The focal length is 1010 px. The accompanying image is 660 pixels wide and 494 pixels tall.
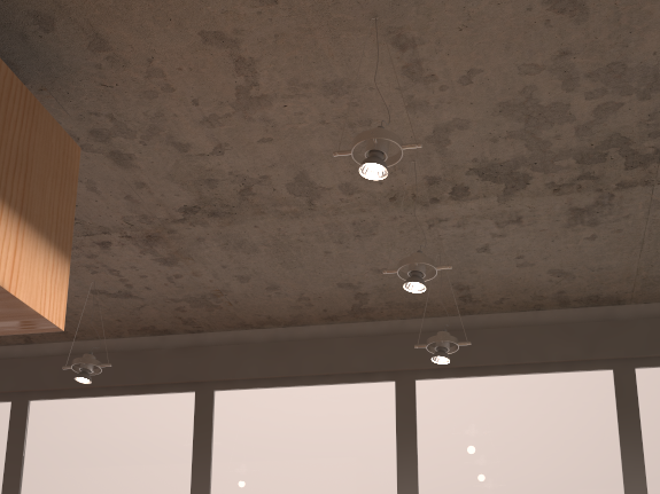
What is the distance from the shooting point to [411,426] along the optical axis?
478cm

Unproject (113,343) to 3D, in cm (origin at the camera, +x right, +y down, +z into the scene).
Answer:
(-114, 51, 530)

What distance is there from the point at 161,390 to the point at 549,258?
2.08 metres

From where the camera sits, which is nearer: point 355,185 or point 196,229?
point 355,185

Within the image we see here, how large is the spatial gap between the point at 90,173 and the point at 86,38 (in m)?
0.82

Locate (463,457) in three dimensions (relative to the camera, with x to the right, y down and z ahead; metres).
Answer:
(0.62, 0.99, 4.68)

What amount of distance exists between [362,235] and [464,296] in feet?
2.77

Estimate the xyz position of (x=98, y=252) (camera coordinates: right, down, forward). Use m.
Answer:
(-0.98, 0.03, 4.26)

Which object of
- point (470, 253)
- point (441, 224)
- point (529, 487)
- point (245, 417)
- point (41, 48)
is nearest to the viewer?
point (41, 48)

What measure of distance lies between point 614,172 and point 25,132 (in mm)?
2015

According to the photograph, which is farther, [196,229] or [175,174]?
[196,229]

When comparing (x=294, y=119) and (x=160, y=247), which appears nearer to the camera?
(x=294, y=119)

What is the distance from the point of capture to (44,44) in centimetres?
290

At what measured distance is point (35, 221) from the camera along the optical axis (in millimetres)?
2692

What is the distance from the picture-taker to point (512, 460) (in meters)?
4.63

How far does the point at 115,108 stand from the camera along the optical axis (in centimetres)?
321

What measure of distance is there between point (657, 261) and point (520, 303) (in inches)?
27.7

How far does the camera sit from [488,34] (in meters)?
2.86

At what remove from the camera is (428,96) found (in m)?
3.15

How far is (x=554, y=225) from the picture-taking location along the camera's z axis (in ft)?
13.1

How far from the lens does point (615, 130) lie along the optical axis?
3.33 meters

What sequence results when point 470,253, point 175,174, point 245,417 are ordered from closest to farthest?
1. point 175,174
2. point 470,253
3. point 245,417

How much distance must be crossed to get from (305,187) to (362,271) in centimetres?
83
